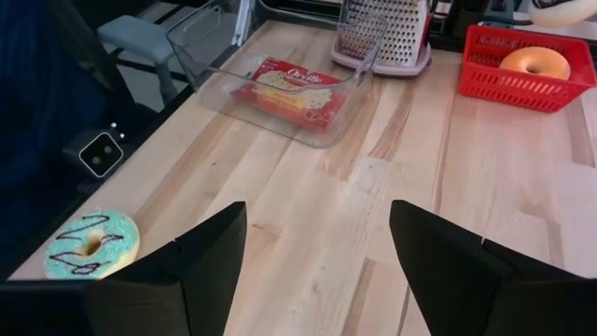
Prompt: From the camera's perspective, is 'to the left of the grater' a wrong description of where the blue-iced donut is?
Response: No.

Prompt: In a depth image where larger numbers mean farther from the camera, which would have the larger value, the blue-iced donut or the grater?
Response: The grater.

Prompt: True or false: from the camera, it is false that the grater is right of the blue-iced donut?
Response: False.

Prompt: If two balls were rolled at equal speed straight from the camera, one to the blue-iced donut and one to the grater, which object would be hit later, the blue-iced donut or the grater?
Response: The grater.

Prompt: Turn the image a quarter turn counterclockwise. Which of the grater or the blue-iced donut would then be further left?
Response: The grater.

